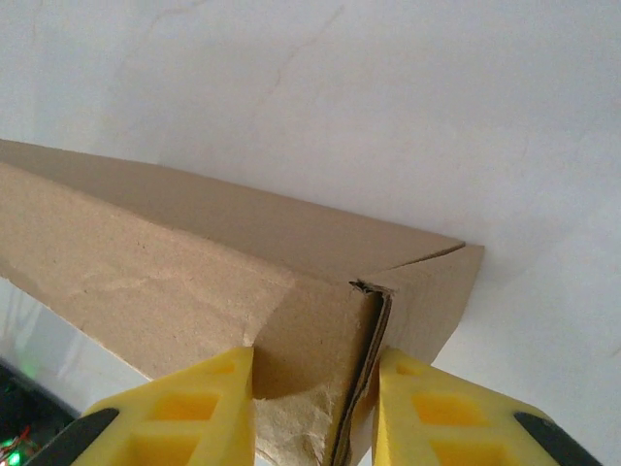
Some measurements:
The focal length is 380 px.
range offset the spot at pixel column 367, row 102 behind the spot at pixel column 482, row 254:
4.0 cm
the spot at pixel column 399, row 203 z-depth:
24.1 cm
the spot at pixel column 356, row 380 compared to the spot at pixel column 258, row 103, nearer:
The spot at pixel column 356, row 380
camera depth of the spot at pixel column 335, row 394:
8.1 cm
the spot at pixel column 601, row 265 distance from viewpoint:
19.1 cm
